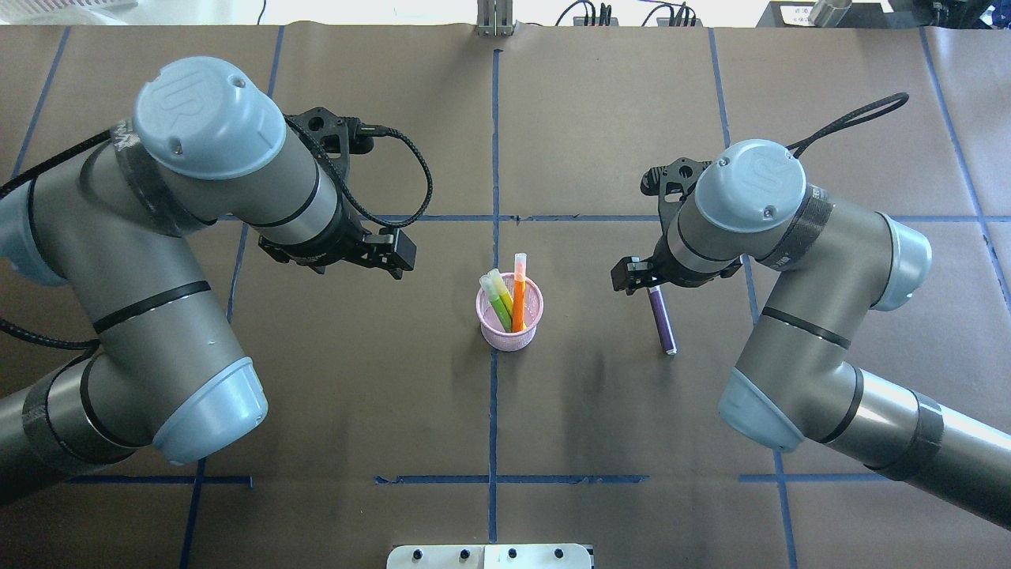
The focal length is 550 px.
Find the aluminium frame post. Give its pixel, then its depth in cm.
(494, 17), 99.2 cm
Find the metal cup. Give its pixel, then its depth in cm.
(825, 13), 107.2 cm
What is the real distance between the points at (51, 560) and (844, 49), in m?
1.484
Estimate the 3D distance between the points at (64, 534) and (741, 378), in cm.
85.6
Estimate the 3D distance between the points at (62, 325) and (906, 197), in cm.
134.4
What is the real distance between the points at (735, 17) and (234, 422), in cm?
125.5
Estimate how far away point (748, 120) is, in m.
0.973
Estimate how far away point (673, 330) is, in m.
0.831
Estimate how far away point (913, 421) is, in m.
0.450
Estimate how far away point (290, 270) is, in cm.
86.2
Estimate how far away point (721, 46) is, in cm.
102.4
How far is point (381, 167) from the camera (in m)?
0.934
